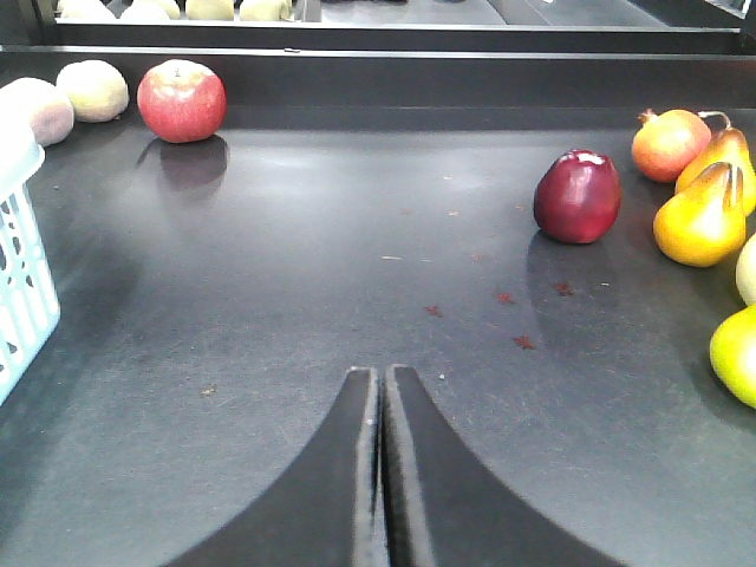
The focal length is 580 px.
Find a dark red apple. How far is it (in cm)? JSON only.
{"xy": [579, 194], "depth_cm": 52.5}
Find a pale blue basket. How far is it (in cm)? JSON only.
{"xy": [30, 310], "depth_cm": 40.5}
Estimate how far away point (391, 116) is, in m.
0.814
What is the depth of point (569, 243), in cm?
57.0
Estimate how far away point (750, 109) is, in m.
0.864
